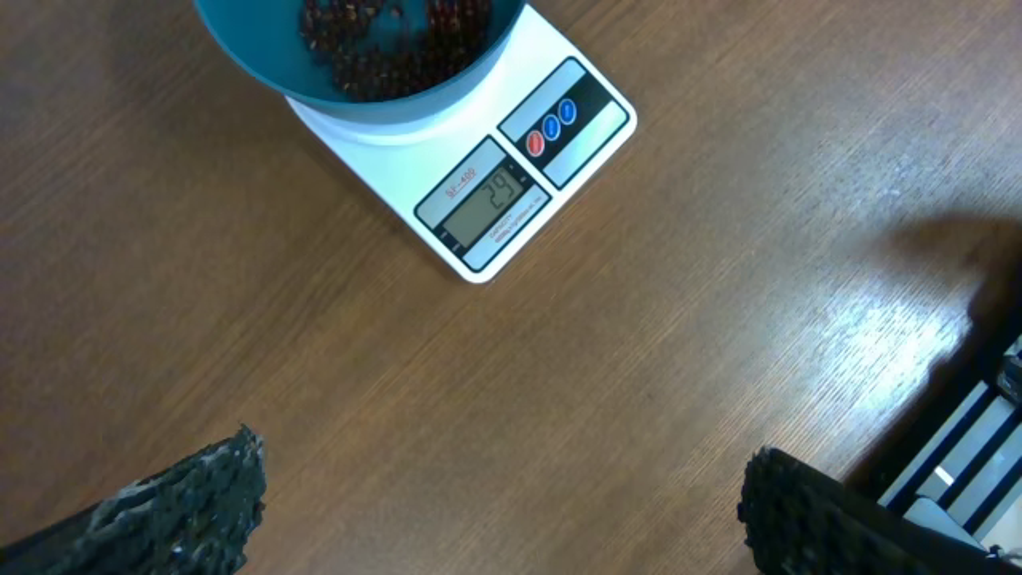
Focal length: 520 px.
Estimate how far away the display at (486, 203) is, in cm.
32.0
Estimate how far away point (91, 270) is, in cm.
32.7
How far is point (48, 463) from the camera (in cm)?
31.4
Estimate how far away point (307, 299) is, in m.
0.327
